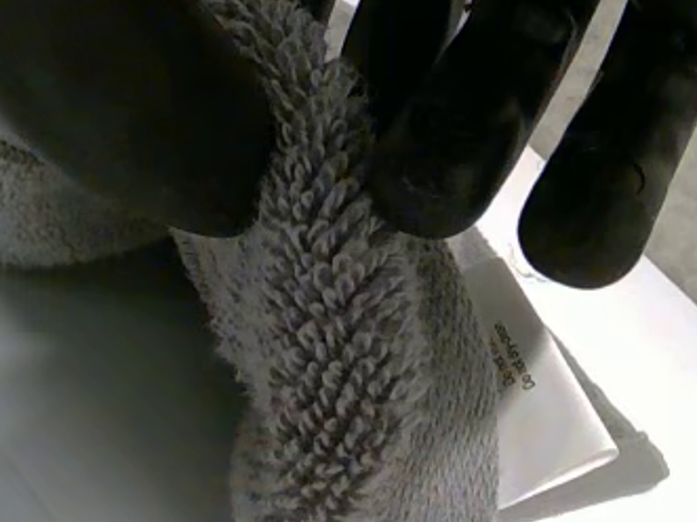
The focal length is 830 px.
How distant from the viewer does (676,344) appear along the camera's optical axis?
0.506m

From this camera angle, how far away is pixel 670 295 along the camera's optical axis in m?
0.584

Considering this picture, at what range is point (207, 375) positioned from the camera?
21.6cm

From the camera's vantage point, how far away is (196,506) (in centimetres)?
18.1

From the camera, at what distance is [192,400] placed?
205 mm

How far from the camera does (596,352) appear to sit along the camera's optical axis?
1.336 feet

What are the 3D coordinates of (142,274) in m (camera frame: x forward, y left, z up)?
(0.230, 0.058, -0.004)

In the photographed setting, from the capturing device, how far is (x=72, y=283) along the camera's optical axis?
0.685ft

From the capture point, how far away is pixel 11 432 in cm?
16.5

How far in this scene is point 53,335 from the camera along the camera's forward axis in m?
0.192

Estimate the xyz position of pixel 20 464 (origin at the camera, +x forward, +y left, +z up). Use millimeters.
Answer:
(162, 65, -40)
